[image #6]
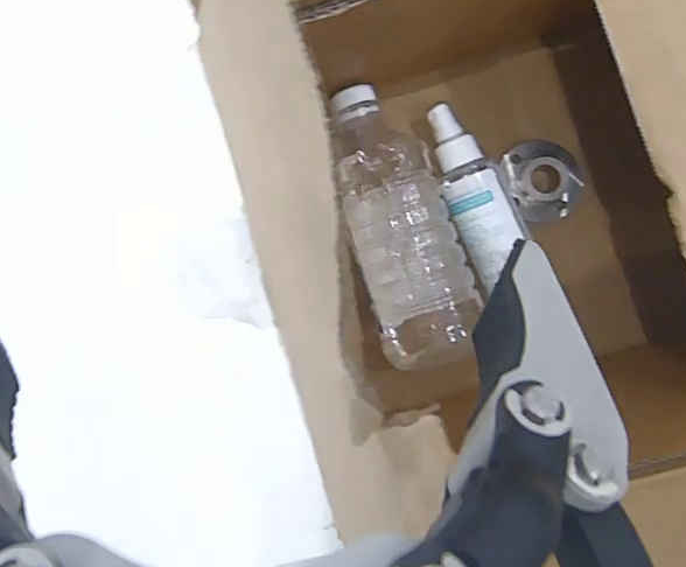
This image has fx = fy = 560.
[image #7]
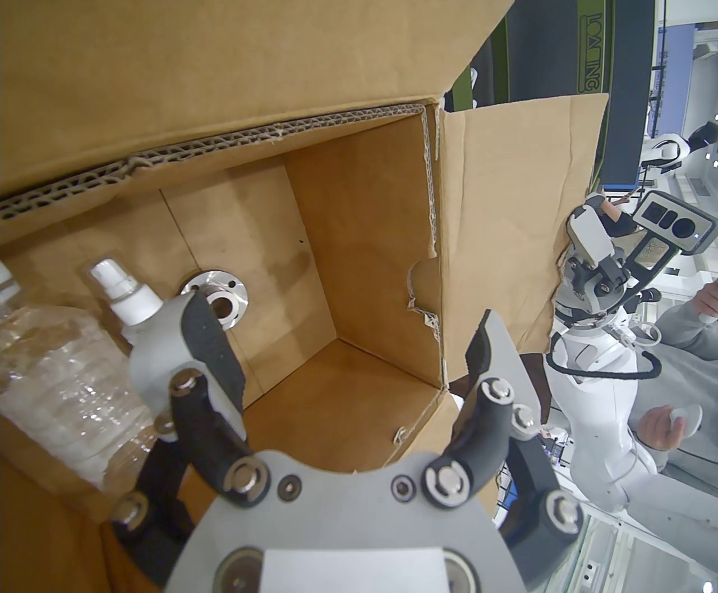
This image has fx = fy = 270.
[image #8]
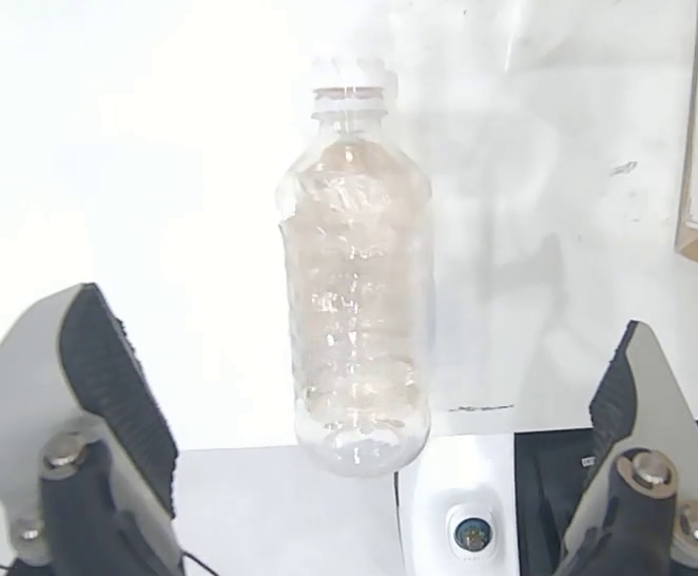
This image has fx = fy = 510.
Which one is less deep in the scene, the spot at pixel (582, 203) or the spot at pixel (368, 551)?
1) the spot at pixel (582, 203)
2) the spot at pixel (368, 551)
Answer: 1) the spot at pixel (582, 203)
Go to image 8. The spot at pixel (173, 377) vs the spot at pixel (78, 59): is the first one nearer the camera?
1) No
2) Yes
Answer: 1) No
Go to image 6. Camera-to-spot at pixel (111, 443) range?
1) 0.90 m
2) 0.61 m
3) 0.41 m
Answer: 3) 0.41 m
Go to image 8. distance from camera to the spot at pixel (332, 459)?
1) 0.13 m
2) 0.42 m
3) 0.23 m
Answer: 3) 0.23 m
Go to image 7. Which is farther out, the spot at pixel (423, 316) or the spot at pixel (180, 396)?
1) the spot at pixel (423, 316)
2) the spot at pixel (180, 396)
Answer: 1) the spot at pixel (423, 316)
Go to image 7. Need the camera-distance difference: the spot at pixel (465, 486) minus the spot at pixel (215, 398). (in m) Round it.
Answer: -0.02 m
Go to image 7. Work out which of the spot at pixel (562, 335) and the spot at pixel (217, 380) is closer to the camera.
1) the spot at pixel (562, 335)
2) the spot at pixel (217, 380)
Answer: 2) the spot at pixel (217, 380)
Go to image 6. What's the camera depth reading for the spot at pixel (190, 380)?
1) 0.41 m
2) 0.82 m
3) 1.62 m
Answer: 1) 0.41 m
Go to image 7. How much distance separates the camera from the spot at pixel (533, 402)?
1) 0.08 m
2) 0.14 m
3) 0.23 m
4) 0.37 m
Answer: 1) 0.08 m
